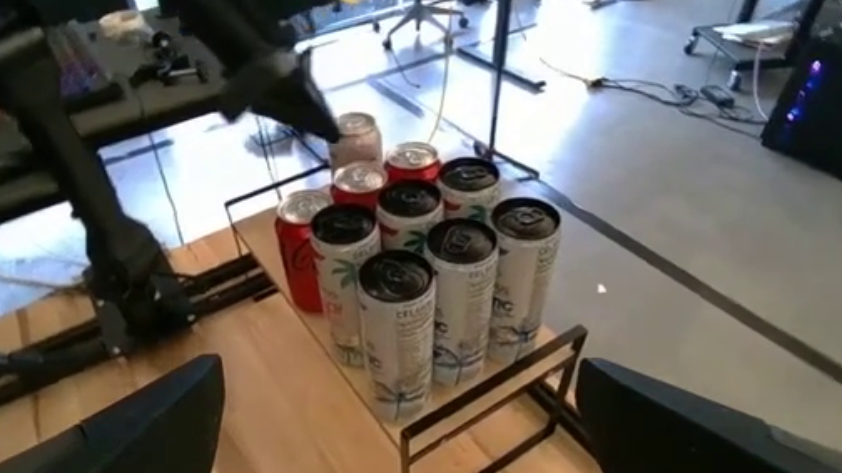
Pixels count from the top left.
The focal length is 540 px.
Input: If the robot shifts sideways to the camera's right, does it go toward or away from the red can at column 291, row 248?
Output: away from
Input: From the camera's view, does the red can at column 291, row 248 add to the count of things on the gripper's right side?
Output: no
